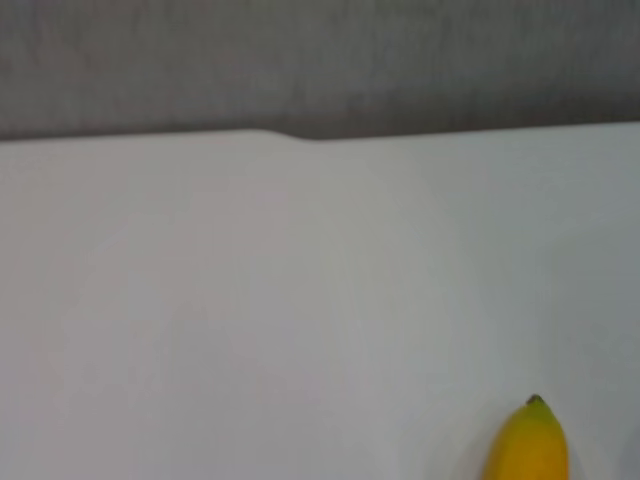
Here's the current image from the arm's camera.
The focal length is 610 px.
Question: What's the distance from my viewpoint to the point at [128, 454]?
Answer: 0.316 m

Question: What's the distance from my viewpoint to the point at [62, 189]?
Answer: 0.473 m

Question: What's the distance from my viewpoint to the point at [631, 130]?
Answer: 0.554 m

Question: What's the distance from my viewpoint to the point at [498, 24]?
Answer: 0.521 m

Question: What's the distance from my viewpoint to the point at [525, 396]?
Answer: 0.345 m

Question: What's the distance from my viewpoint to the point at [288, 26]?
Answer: 0.496 m

